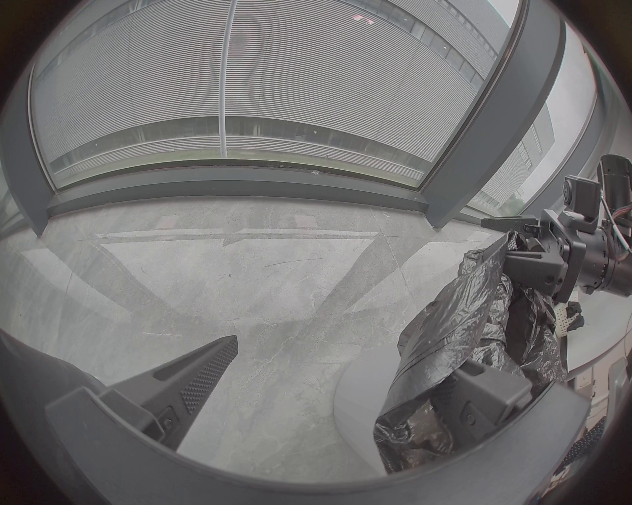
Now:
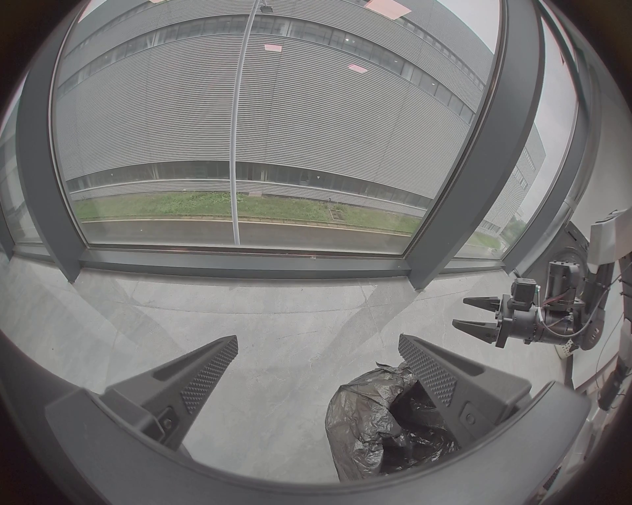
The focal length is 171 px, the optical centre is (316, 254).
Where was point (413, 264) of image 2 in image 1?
[430, 200]
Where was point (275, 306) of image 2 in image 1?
[264, 226]
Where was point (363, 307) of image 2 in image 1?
[378, 236]
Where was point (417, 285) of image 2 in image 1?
[434, 224]
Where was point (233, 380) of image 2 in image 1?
[199, 325]
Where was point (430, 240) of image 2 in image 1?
[452, 169]
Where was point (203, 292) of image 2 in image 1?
[171, 213]
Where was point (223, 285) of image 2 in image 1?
[198, 204]
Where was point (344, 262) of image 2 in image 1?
[353, 182]
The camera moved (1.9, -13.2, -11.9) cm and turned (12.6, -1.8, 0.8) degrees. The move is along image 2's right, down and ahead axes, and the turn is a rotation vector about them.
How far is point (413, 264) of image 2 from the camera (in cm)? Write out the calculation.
Match in image 1: (430, 200)
Lens distortion: too large to triangulate
Estimated depth: about 67.6 cm
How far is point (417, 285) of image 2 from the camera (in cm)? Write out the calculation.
Match in image 1: (434, 224)
Lens distortion: too large to triangulate
Estimated depth: about 64.9 cm
